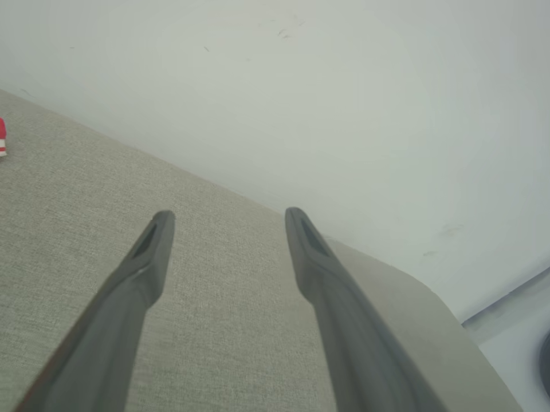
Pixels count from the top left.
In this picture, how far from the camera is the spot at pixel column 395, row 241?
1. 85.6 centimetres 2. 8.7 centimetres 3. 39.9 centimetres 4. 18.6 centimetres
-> 1
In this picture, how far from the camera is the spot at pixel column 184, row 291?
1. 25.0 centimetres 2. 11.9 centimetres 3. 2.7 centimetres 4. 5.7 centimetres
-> 1
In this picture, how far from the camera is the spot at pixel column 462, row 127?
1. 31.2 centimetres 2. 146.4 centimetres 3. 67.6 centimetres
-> 3
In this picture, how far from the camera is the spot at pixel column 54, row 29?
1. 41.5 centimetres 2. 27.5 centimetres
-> 1
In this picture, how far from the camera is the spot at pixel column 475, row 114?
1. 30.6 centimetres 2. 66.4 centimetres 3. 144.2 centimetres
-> 2
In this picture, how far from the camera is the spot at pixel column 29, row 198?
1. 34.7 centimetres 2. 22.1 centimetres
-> 2
